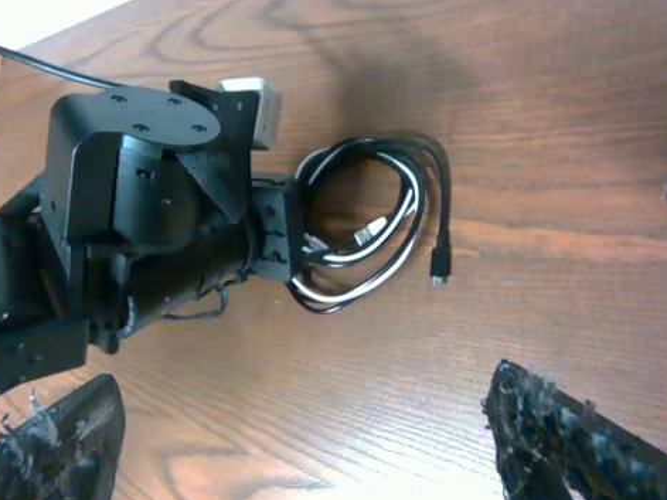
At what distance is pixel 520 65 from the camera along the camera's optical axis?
0.336m

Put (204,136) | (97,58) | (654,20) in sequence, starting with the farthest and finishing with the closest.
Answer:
1. (97,58)
2. (654,20)
3. (204,136)

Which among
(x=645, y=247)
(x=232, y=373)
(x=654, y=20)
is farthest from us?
(x=232, y=373)

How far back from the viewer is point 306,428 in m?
0.355

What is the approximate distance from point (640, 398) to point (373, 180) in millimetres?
222

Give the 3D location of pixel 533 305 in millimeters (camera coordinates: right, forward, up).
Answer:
(124, 298, -35)

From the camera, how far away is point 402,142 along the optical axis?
1.203 ft

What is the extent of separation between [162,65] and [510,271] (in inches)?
19.00

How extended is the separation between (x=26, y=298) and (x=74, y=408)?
0.139 metres

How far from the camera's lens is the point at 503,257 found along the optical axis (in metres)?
0.313

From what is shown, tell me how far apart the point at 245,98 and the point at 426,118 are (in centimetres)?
15.4

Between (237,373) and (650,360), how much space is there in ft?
0.968

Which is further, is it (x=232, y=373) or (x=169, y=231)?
(x=232, y=373)

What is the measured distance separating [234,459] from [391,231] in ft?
0.760

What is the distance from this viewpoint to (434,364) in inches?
12.59

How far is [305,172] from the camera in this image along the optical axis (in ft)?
1.264

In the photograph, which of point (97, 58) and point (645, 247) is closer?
point (645, 247)

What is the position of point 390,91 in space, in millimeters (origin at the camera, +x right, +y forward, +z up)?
(46, 386, 131)

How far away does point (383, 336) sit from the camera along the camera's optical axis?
0.342m

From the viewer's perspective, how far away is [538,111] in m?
0.323

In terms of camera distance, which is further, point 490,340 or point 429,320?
point 429,320

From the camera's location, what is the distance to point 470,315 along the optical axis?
31.5 centimetres

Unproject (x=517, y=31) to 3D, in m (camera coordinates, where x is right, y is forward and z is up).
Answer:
(0.132, 0.343, 0.158)
